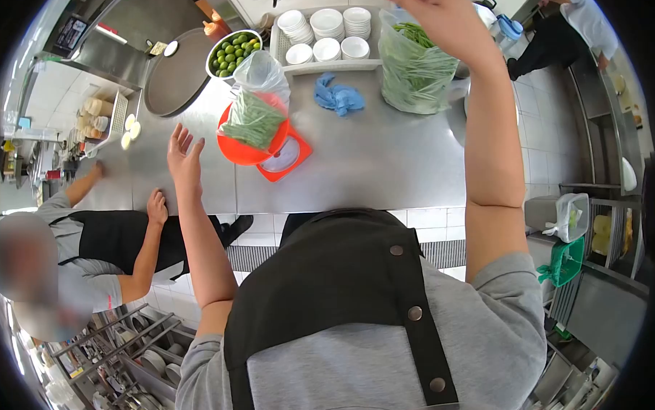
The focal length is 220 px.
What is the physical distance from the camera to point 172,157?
1.068ft

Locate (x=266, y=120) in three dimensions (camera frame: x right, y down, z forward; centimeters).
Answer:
(-11.9, -16.9, 40.8)

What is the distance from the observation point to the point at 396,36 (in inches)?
11.92

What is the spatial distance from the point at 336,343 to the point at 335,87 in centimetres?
57.3

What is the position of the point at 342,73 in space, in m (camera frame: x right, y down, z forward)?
(0.045, -0.385, 0.573)

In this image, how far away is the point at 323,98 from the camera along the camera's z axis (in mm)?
542

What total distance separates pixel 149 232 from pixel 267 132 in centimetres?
56.7

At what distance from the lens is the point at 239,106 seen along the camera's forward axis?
399 millimetres

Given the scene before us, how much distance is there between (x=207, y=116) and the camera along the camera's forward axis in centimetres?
61.4

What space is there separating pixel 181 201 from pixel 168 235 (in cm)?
47.3

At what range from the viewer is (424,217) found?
4.612ft

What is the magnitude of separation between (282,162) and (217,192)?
0.236 metres

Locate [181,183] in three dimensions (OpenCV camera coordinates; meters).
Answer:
(-0.258, -0.038, 0.332)

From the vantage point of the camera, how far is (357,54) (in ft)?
1.611

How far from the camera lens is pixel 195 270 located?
346 mm

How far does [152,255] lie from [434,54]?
0.937m

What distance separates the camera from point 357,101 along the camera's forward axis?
0.524m
